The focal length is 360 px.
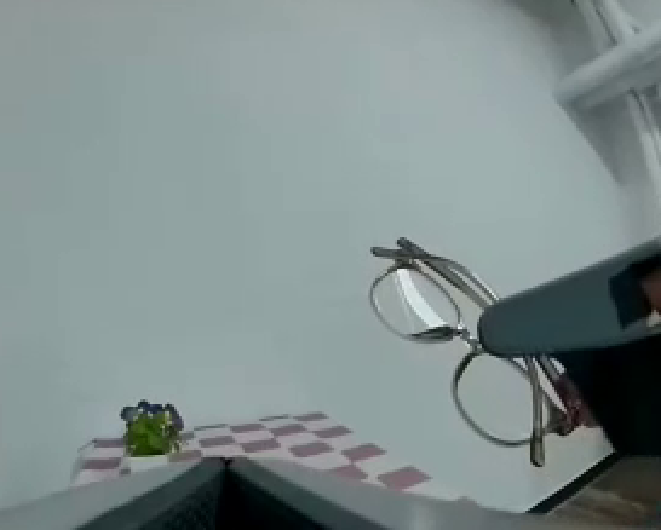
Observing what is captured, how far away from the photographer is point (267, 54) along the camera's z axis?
3.784 ft

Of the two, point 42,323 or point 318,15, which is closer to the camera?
point 42,323

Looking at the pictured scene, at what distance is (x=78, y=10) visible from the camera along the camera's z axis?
0.889 m

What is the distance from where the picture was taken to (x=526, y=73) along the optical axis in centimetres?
183.7

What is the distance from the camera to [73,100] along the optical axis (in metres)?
0.844

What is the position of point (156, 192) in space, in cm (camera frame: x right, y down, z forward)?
(-46.8, -20.8, 91.5)

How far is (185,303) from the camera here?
2.960 ft

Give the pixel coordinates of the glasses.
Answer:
[466, 337]

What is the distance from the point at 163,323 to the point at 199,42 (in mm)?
918

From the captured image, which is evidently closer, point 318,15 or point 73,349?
point 73,349

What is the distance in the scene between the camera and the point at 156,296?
871 mm

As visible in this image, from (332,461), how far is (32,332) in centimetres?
78.2

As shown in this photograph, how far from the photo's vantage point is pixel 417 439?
115.8 centimetres

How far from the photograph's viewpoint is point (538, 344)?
0.512 feet

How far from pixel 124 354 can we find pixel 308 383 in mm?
518

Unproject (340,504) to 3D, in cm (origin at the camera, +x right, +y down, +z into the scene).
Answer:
(0.5, 5.7, 7.9)

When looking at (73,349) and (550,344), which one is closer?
(550,344)

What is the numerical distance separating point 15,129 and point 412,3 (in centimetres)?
170.7
